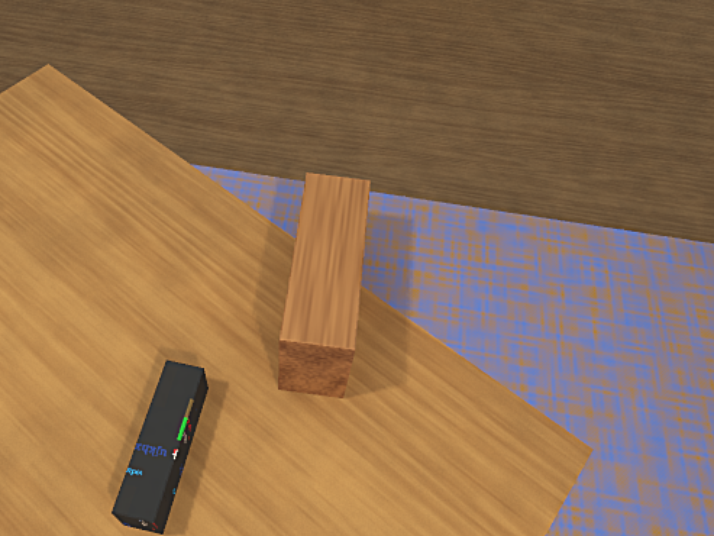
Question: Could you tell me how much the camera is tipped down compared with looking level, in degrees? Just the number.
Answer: 58

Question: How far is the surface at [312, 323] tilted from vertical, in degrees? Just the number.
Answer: 90

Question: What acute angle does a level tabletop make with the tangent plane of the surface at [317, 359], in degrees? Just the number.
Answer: 90

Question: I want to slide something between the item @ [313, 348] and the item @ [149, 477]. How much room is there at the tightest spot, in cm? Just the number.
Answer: 4.3

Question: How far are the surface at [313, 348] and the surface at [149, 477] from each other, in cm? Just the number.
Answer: 10.9

